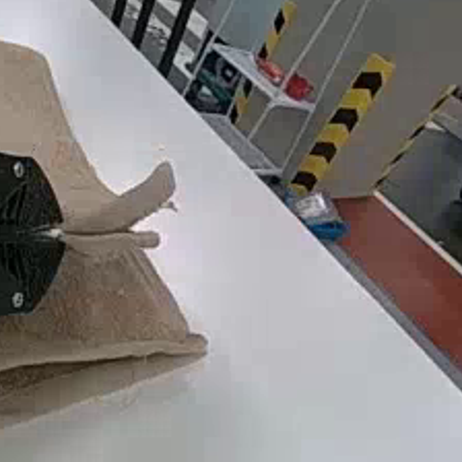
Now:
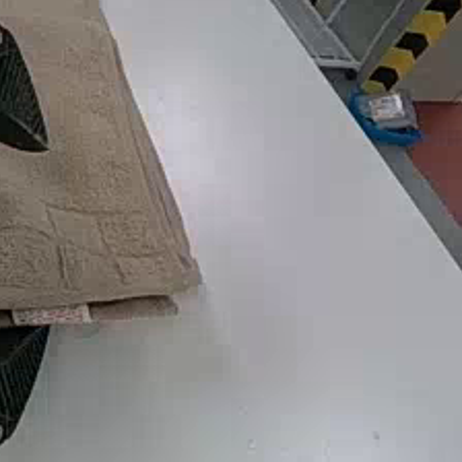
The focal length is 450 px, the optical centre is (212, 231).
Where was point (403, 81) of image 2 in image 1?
[321, 182]
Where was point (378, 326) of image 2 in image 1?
[364, 404]
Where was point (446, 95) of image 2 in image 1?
[360, 191]
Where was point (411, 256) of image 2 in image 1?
[375, 338]
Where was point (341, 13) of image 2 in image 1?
[260, 130]
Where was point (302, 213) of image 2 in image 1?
[280, 311]
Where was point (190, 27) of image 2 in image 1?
[157, 161]
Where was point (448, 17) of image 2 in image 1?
[349, 128]
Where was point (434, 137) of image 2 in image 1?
[357, 228]
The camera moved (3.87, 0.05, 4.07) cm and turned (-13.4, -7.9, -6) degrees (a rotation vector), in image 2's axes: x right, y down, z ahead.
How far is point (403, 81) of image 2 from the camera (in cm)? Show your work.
Match in image 1: (321, 182)
Lens distortion: small
With the camera's turn undone = (321, 182) rotated by (13.4, 7.9, 6) degrees = (408, 82)
Shift in x = 408 - 403 = 5 px, too small to triangulate
Depth by eye ≈ 216.3 cm
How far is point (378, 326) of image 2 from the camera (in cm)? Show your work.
Match in image 1: (364, 404)
Lens distortion: small
With the camera's turn undone = (364, 404) rotated by (13.4, 7.9, 6) degrees = (411, 315)
Shift in x = 411 - 378 = 33 px
Pixels from centre = 411 - 212 = 199 px
Depth = (focal length · move right - pixels from centre · move ahead) / shift = (450 · 3.87 - 199 · 4.07) / 33 = (1741.5 - 809.93) / 33 = 931.57 / 33 = 28.2 cm
